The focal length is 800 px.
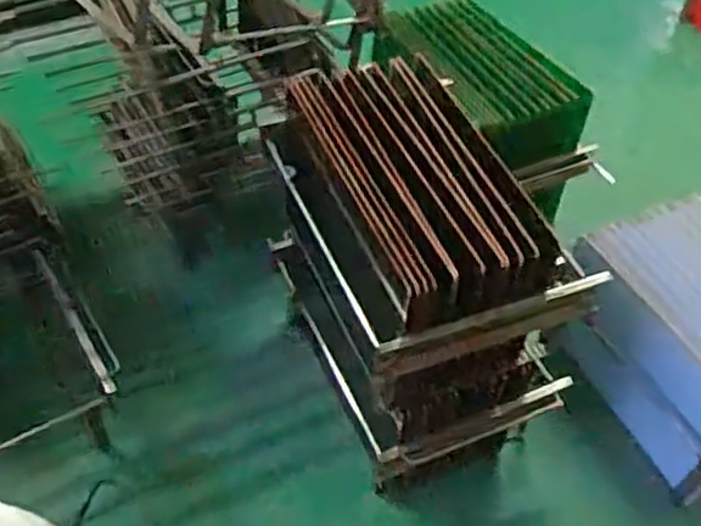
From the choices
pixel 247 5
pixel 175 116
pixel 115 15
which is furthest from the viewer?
pixel 247 5

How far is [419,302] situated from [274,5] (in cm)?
94.2

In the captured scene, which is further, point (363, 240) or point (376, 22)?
point (376, 22)

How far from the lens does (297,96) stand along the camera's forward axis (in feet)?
5.014

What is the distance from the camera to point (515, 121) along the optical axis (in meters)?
1.787

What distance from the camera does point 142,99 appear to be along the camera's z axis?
1684 mm

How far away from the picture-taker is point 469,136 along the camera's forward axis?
1.483 metres

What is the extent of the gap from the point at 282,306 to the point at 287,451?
1.066ft

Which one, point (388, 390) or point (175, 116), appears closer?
point (388, 390)

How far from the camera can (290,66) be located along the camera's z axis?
1.719 m

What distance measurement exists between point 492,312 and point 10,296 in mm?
988

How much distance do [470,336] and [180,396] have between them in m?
0.798

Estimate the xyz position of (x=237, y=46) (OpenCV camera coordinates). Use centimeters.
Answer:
(-23.8, -45.7, 168.2)

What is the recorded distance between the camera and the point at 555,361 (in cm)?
171.0

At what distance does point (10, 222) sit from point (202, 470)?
67.0 centimetres

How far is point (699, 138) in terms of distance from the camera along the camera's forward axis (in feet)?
8.697

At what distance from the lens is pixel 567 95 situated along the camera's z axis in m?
1.953

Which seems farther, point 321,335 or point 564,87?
point 564,87

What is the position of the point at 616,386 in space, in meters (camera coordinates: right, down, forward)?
(0.553, 0.257, 1.677)

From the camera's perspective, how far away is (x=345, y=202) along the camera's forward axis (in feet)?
4.983

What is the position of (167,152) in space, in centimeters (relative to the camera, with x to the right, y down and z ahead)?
(-39.3, -23.6, 169.9)

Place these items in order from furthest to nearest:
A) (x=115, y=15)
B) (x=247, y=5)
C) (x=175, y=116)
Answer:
(x=247, y=5) > (x=175, y=116) > (x=115, y=15)

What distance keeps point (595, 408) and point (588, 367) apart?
0.096m
